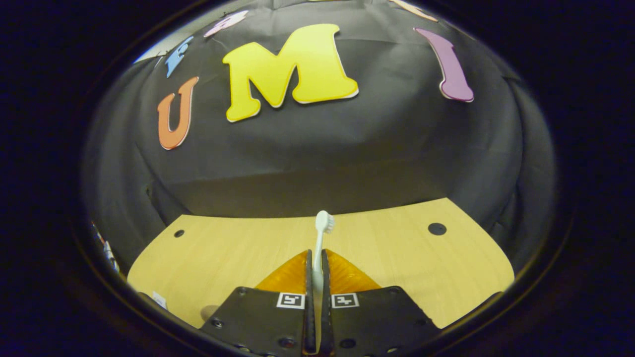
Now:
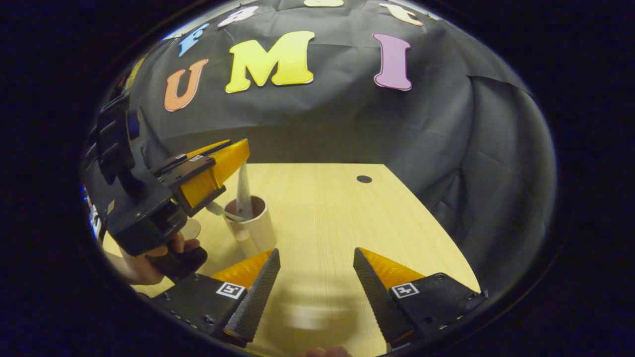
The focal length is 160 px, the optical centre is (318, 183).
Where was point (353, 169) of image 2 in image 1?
[420, 216]
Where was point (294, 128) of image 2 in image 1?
[341, 169]
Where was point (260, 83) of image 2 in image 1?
[275, 102]
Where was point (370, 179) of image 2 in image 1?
[444, 228]
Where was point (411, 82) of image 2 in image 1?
[472, 91]
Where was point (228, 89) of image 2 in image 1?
[230, 116]
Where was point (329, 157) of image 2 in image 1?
[390, 203]
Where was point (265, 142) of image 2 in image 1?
[296, 194]
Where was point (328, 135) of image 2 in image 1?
[389, 175]
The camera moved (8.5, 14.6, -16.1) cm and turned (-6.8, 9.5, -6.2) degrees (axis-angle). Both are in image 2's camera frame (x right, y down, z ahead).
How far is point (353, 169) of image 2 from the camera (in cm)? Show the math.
Same point in image 1: (420, 216)
Lens distortion: too large to triangulate
Depth by eye ≈ 59.2 cm
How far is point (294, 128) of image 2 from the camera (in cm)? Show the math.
Same point in image 1: (341, 169)
Lens distortion: too large to triangulate
Depth by eye ≈ 54.0 cm
